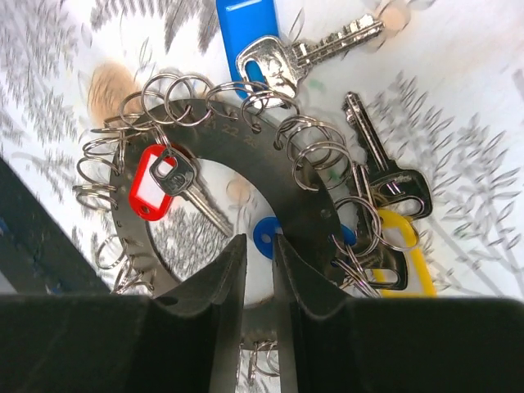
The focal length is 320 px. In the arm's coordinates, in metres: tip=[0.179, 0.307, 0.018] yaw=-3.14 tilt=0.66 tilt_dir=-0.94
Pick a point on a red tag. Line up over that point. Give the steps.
Red tag: at (150, 202)
Spot straight below the gripper: (262, 238)
Error right in the image ~ -0.064 m
Error up in the image ~ 0.008 m
Image right, in the arm's axes = (cos(yaw), sin(yaw)) = (cos(-3.14), sin(-3.14)) = (-1.000, -0.002)
Image up, in the arm's axes = (-sin(yaw), cos(yaw)) = (0.002, -1.000)
Move = error right * image right + error up * image up = -0.064 * (-1.000, -0.002) + 0.008 * (0.002, -1.000) = (0.064, -0.008) m
Target = tip + move = (0.179, 0.307) + (0.064, -0.008) = (0.243, 0.299) m
Length of the move = sqrt(0.064**2 + (-0.008)**2) = 0.064 m
Lined up already (within 0.02 m)? 0.064 >= 0.02, so no
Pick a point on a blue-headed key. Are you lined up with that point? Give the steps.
Blue-headed key: at (246, 20)
Spot straight below the gripper: (262, 238)
Error right in the image ~ -0.005 m
Error up in the image ~ 0.091 m
Image right, in the arm's axes = (cos(yaw), sin(yaw)) = (cos(-3.14), sin(-3.14)) = (-1.000, -0.002)
Image up, in the arm's axes = (-sin(yaw), cos(yaw)) = (0.002, -1.000)
Move = error right * image right + error up * image up = -0.005 * (-1.000, -0.002) + 0.091 * (0.002, -1.000) = (0.005, -0.091) m
Target = tip + move = (0.179, 0.307) + (0.005, -0.091) = (0.184, 0.216) m
Length of the move = sqrt(0.005**2 + (-0.091)**2) = 0.091 m
Lined up (within 0.02 m)? 0.091 >= 0.02, so no
